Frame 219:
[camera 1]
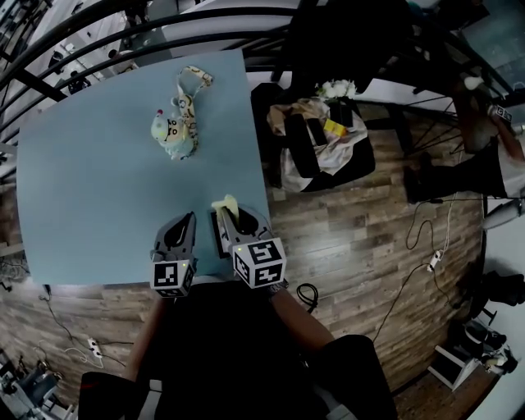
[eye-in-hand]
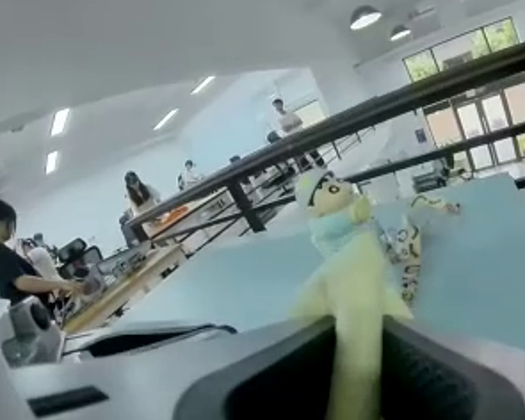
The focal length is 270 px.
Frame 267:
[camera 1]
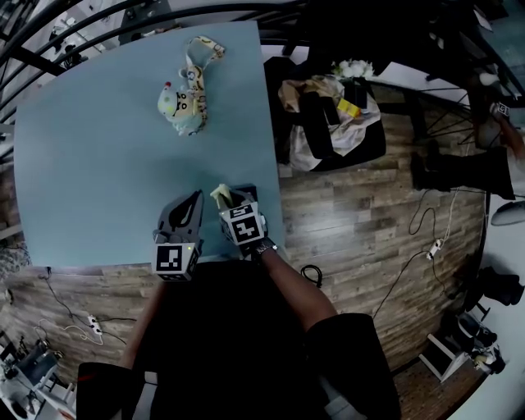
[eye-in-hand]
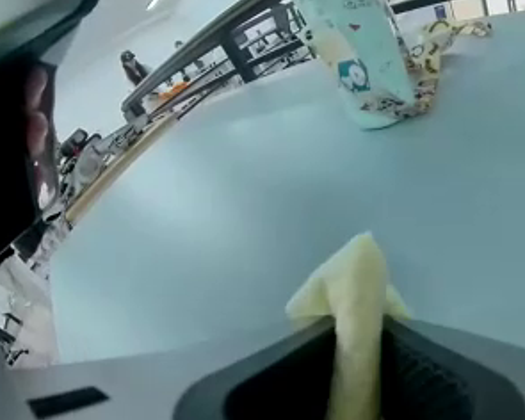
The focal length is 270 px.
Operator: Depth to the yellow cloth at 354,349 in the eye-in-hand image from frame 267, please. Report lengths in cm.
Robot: 8.5 centimetres
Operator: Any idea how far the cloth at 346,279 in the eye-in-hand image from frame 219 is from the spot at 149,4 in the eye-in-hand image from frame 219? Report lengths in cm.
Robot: 366.4 centimetres
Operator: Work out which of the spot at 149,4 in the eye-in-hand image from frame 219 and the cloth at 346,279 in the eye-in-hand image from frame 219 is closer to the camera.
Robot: the cloth at 346,279 in the eye-in-hand image from frame 219
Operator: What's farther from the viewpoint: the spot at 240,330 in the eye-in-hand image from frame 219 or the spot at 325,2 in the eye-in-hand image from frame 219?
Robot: the spot at 325,2 in the eye-in-hand image from frame 219
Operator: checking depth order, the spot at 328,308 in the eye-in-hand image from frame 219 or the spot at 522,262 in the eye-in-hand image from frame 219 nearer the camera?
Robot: the spot at 328,308 in the eye-in-hand image from frame 219
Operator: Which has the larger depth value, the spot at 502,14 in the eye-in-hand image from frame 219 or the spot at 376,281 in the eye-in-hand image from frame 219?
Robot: the spot at 502,14 in the eye-in-hand image from frame 219
